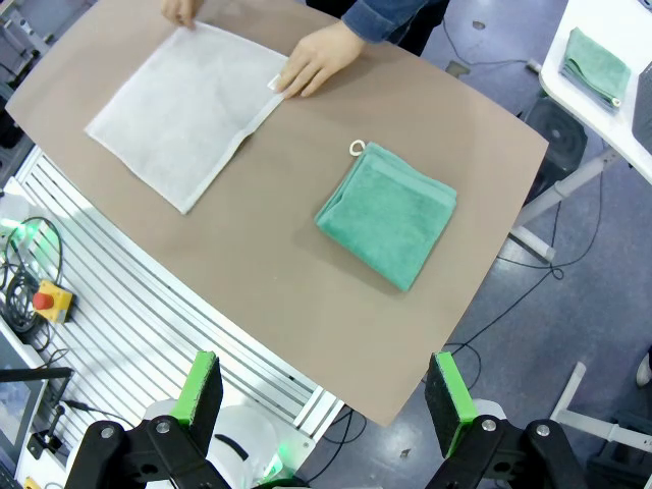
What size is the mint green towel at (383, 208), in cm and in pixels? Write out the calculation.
Actual span ≈ 17.3 cm
Opposite edges: (343, 179), (433, 244)
Span in pixels = √((433 − 343)² + (244 − 179)²) = 111 px
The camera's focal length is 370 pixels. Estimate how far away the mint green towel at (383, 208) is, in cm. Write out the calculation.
Distance = focal length × actual span / span in pixels = 370 × 17.3 / 111 = 57.7 cm
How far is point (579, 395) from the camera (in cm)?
132.2
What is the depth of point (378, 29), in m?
0.537
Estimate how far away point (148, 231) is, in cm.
58.3
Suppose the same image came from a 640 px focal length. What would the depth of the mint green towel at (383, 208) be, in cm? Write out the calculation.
Distance = focal length × actual span / span in pixels = 640 × 17.3 / 111 = 99.7 cm
